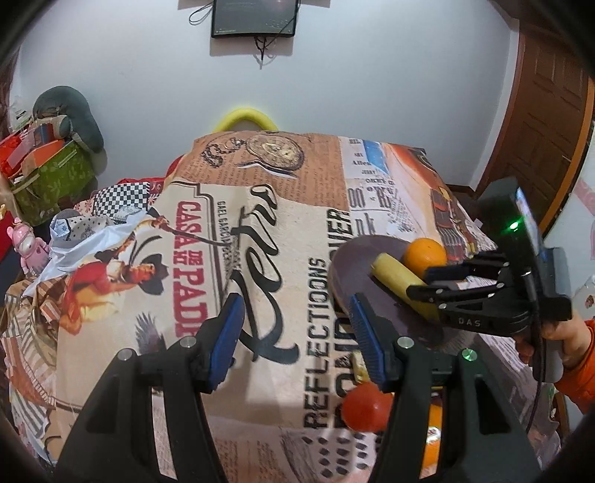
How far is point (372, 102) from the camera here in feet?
3.746

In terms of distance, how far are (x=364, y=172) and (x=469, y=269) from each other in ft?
1.096

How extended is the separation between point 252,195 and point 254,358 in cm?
24.1

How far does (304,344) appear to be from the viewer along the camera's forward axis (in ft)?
0.703

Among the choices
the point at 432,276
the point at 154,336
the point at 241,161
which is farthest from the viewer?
the point at 241,161

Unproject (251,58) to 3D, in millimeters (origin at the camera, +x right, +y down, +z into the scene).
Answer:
(-232, -903, 863)

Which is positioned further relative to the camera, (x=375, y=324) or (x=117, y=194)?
(x=117, y=194)

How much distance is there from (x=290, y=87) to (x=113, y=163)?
3.766 feet

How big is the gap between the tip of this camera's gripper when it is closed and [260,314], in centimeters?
11.9

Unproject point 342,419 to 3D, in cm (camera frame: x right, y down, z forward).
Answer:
(4.1, 16.5, 15.9)

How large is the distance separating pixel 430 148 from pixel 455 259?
153.0 centimetres

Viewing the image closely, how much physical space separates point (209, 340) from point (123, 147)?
1.449 meters

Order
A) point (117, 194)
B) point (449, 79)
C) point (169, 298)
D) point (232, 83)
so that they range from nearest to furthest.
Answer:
point (169, 298) < point (117, 194) < point (232, 83) < point (449, 79)

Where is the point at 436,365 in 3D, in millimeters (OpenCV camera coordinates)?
(49, 45, 61)

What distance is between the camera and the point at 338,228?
14.06 inches

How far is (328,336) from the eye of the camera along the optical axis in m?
0.222

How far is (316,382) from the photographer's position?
0.186m

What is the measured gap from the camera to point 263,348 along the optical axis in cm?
20.7

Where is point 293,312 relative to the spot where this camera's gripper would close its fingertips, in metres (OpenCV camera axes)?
(-0.004, 0.045, 0.110)

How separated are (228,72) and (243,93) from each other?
0.480ft

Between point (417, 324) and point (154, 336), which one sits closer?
point (154, 336)

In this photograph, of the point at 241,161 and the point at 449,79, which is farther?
the point at 449,79

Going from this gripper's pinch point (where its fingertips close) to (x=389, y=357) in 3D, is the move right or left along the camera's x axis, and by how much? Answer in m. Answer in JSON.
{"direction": "right", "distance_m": 0.033}

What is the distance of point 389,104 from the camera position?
115.9 cm

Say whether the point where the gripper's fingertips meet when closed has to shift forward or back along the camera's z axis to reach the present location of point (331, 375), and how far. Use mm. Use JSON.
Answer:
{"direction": "forward", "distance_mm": 62}

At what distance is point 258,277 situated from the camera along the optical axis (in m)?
0.262

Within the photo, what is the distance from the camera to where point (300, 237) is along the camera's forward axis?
1.087ft
